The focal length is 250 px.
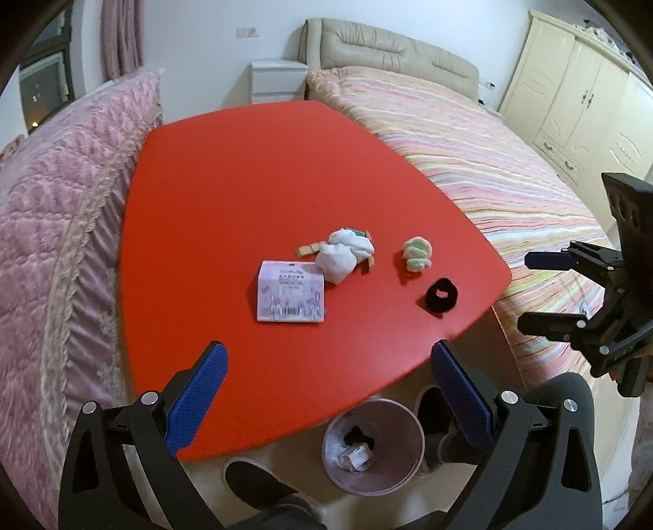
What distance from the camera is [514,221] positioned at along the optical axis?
21.02 inches

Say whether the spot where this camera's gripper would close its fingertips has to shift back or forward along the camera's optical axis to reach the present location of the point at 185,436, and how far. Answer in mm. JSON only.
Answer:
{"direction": "back", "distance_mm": 67}

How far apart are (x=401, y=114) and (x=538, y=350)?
3.252ft

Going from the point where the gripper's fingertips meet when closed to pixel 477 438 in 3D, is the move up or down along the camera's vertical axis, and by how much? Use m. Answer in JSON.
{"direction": "down", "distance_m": 0.020}

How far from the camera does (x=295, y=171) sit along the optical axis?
38.0cm

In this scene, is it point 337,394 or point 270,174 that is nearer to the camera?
point 337,394

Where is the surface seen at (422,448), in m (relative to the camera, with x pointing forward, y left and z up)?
(0.388, -0.184, -0.340)

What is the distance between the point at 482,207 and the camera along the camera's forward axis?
1.713ft

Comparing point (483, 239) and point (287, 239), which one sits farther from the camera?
point (483, 239)

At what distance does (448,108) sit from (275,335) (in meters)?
1.676

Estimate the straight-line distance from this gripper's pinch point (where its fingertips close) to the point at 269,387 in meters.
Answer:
0.104

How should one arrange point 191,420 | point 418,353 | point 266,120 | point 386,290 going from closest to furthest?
point 191,420 < point 418,353 < point 386,290 < point 266,120

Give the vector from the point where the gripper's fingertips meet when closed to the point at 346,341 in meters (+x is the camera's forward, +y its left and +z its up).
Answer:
(0.103, -0.016, -0.026)

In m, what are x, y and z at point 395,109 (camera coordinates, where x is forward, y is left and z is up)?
(0.909, -0.291, 0.744)

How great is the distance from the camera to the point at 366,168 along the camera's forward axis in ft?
1.372

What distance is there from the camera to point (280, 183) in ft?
1.173

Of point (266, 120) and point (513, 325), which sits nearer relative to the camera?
point (513, 325)

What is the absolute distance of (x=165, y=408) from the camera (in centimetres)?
6.2

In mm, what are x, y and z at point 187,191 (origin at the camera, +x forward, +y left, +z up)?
(325, 218, 132)

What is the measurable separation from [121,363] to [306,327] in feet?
0.997

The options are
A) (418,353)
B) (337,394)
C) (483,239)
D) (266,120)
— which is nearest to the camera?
(337,394)

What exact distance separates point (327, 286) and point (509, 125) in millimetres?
3185

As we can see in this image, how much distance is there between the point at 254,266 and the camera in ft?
0.874

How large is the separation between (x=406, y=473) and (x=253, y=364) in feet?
1.362

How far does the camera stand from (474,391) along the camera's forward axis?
0.071 m

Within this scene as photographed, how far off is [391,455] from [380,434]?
6.7 cm

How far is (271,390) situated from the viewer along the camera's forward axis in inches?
7.73
